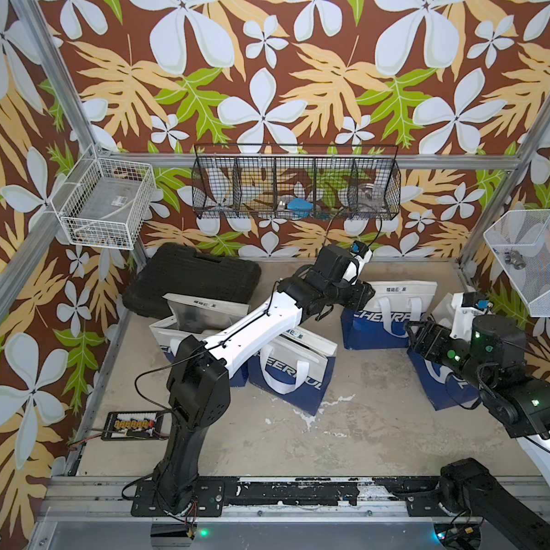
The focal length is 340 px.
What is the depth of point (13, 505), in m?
0.666
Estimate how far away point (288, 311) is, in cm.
58.7
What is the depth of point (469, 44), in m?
0.754
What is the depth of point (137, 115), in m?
0.874
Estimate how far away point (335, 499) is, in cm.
76.2
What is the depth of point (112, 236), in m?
0.799
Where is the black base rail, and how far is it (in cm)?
(384, 496), 77.3 cm
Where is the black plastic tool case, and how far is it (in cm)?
(173, 270), 112.2 cm
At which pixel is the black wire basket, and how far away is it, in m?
(246, 182), 0.997 m
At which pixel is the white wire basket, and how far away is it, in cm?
(103, 202), 86.4 cm
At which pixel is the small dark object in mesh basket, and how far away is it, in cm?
(514, 257), 86.4 cm
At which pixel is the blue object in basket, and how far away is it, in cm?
(299, 206), 96.6 cm
